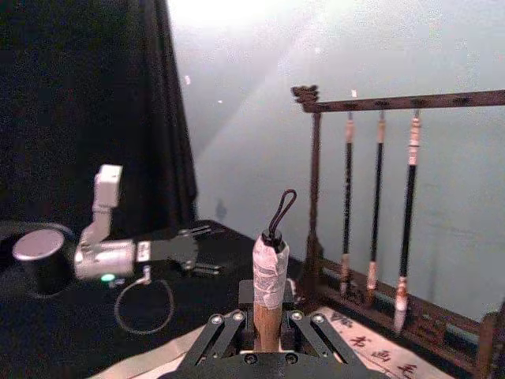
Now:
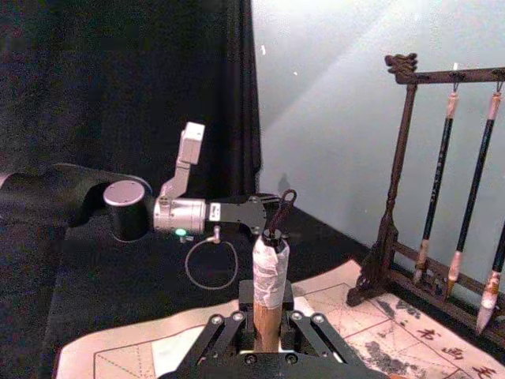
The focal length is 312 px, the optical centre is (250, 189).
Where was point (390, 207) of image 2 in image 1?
[313, 225]
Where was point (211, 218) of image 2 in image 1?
[139, 258]
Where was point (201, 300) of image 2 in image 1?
[137, 346]
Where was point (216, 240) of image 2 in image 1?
[146, 281]
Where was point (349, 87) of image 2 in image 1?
[269, 113]
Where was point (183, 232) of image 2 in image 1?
[111, 277]
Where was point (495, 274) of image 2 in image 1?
[402, 279]
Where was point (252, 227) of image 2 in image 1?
[183, 262]
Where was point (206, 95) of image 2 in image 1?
[133, 126]
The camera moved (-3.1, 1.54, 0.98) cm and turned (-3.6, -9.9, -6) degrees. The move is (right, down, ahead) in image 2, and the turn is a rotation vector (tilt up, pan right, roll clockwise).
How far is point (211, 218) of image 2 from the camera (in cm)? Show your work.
Match in image 1: (139, 258)
Lens distortion: small
Without the rotation = (139, 258) rotated by (3.6, 9.9, 6) degrees = (192, 226)
Disparity in x = 192 - 211 = -19 px
Pixels from centre = 192 - 250 = -58 px
Depth = (focal length * move right - pixels from centre * move ahead) / disparity = (312 * (-3.1) - (-58) * 0.98) / (-19) = (-967.2 - (-56.84)) / (-19) = -910.36 / (-19) = 47.9 cm
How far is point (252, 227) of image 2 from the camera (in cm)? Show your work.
Match in image 1: (183, 262)
Lens distortion: small
Without the rotation = (183, 262) rotated by (3.6, 9.9, 6) degrees = (232, 236)
Disparity in x = 232 - 252 = -20 px
Pixels from centre = 232 - 250 = -18 px
Depth = (focal length * move right - pixels from centre * move ahead) / disparity = (312 * (-3.1) - (-18) * 0.98) / (-20) = (-967.2 - (-17.64)) / (-20) = -949.56 / (-20) = 47.5 cm
